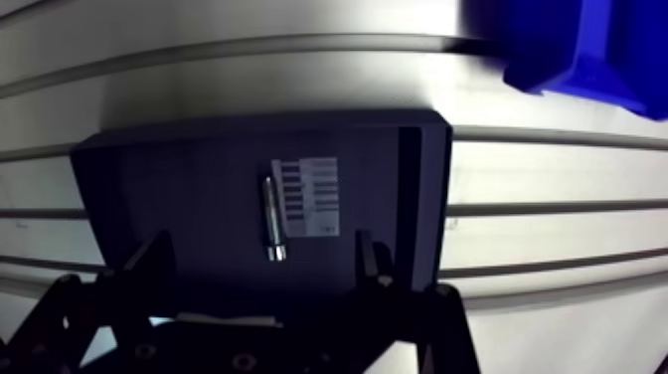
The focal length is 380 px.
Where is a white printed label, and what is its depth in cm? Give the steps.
Pixel: (304, 175)
Opposite edges: (280, 199), (338, 196)
Apparent size = sqrt((338 - 280)^2 + (199 - 196)^2) = 58 px
Real size: about 3.4 cm
Distance = focal length * real size / apparent size = 380 * 3.4 / 58 = 22.3 cm
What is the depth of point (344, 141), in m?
0.20
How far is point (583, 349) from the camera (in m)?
0.28
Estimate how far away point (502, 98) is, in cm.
19.6
